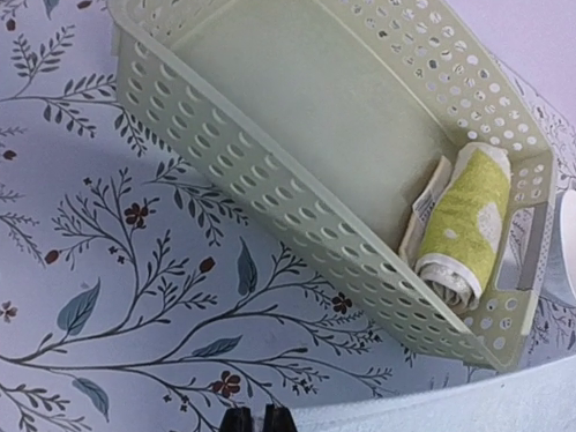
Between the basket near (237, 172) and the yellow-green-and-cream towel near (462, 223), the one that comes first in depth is the basket.
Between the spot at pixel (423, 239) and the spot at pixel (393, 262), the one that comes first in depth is the spot at pixel (393, 262).
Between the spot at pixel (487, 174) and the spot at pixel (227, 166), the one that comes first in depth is the spot at pixel (227, 166).
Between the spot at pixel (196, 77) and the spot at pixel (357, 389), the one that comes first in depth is the spot at pixel (196, 77).
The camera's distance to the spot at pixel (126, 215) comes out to 19.8 centimeters.
